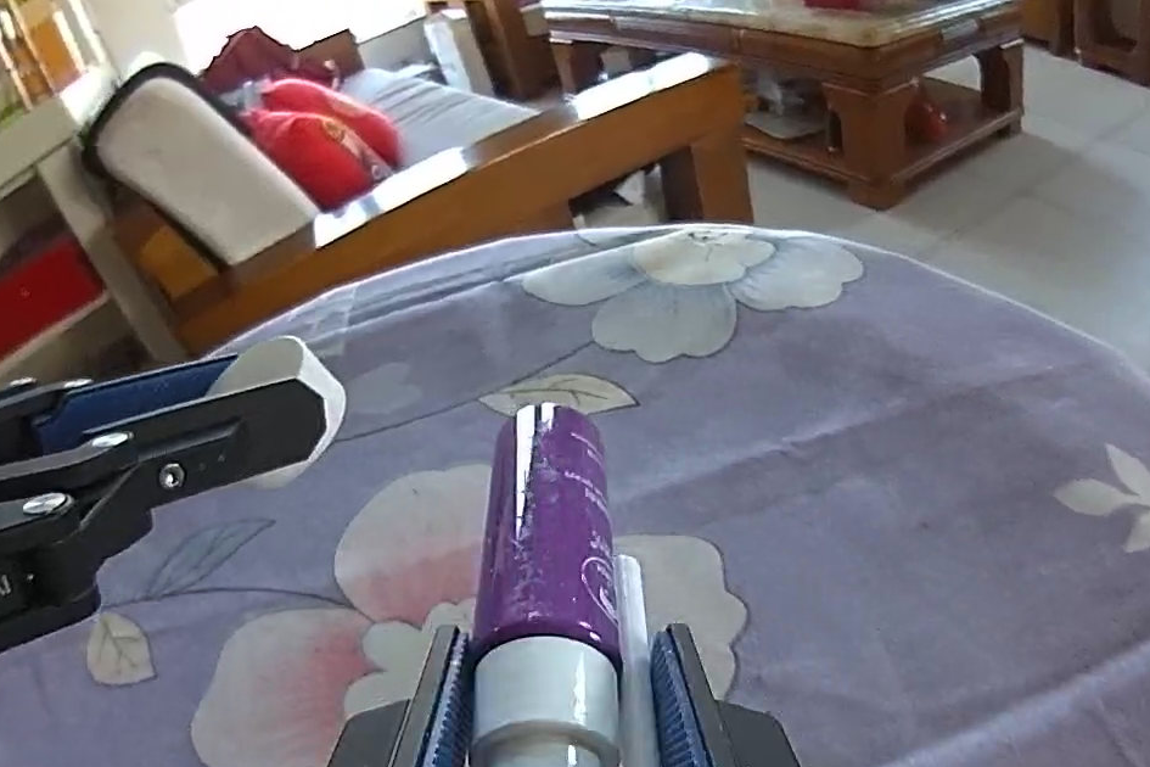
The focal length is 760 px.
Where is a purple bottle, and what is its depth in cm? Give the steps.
Pixel: (545, 606)
Endpoints: (477, 660), (618, 662)
Span in the image = √((618 - 477)² + (662 - 660)²) = 141 px
True span ≈ 2.1 cm
Distance from the camera = focal length × true span / span in the image = 760 × 2.1 / 141 = 11.3 cm
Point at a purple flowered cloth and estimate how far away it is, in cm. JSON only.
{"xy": [1005, 595], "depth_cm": 16.2}
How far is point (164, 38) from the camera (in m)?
2.373
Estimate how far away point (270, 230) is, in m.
0.852
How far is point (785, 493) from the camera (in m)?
0.208
